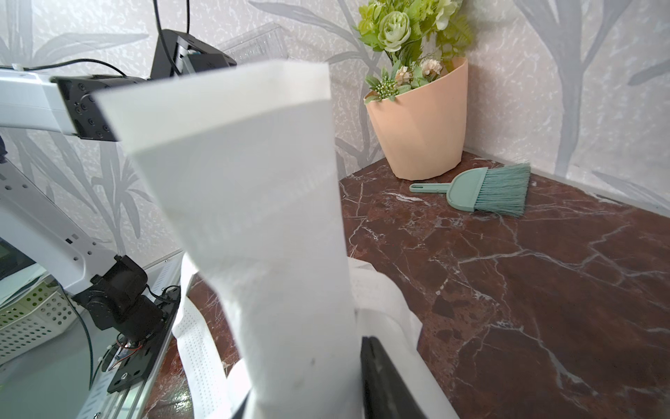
- the flower pot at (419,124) side relative to gripper (left/right): Right.
- Cam view up-or-down from the tool axis for the flower pot: Up.
- gripper advance to level with the flower pot: 0.40 m.
